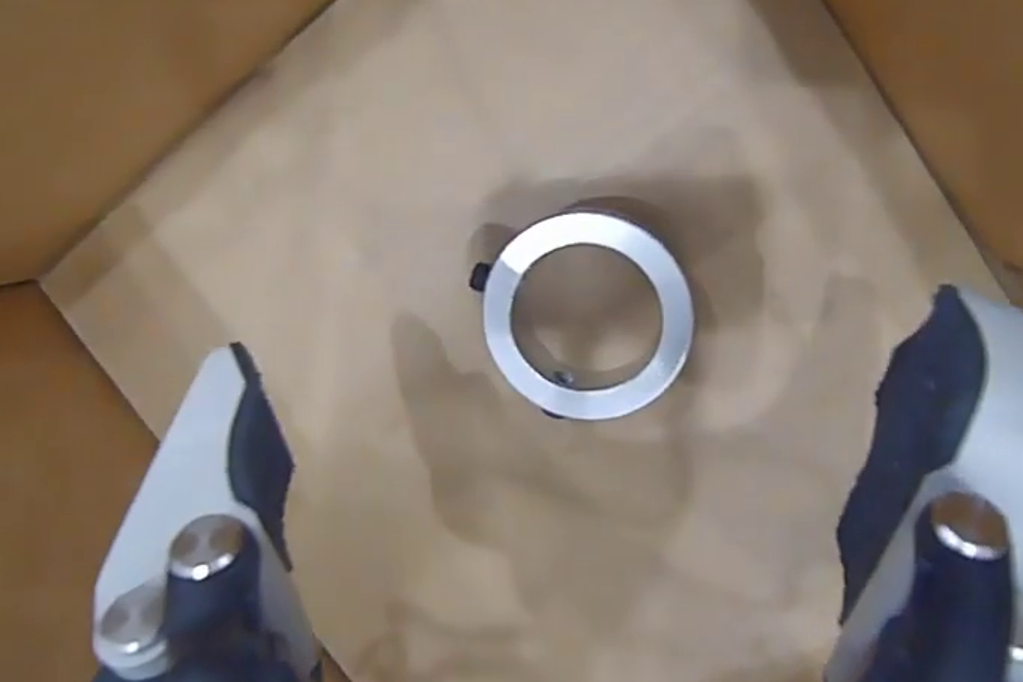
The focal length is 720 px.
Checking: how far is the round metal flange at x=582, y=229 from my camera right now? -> 15.8 cm
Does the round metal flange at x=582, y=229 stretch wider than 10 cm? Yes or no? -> No
